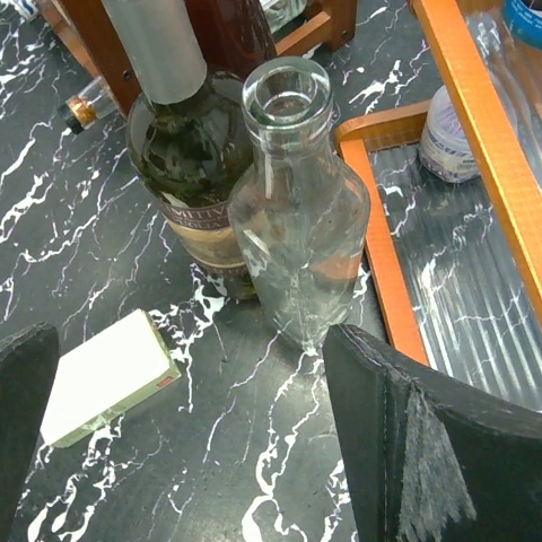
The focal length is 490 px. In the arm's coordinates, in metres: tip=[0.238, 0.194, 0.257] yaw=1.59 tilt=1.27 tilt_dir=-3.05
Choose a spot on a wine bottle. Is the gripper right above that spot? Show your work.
Wine bottle: at (188, 140)
Where the gripper would land: (276, 418)
Gap right in the picture ≈ -0.012 m
Gap up in the picture ≈ 0.101 m
Picture right, in the arm's axes = (cos(yaw), sin(yaw)) = (cos(1.59), sin(1.59)) = (-0.019, 1.000)
Picture up, in the arm's axes = (-sin(yaw), cos(yaw)) = (-1.000, -0.019)
Move = gap right * picture right + gap up * picture up = -0.012 * (-0.019, 1.000) + 0.101 * (-1.000, -0.019) = (-0.101, -0.014) m
Goal = tip + move = (0.238, 0.194) + (-0.101, -0.014) = (0.137, 0.180) m
Length of the move = sqrt((-0.101)^2 + (-0.014)^2) = 0.102 m
Lined up (within 0.02 m)? 0.102 >= 0.02, so no
